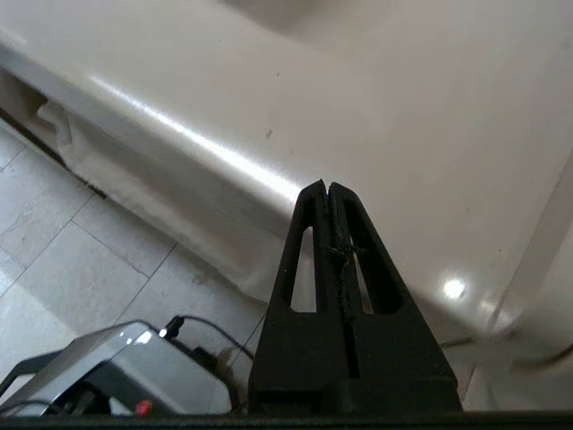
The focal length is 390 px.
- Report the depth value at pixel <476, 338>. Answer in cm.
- About 11.7 centimetres.
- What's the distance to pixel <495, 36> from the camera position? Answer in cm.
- Around 16.5 centimetres.
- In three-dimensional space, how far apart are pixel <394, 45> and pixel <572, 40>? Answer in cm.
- About 7.4 centimetres, straight-line.
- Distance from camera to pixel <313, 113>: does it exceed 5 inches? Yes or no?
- yes
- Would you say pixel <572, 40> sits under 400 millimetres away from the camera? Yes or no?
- yes
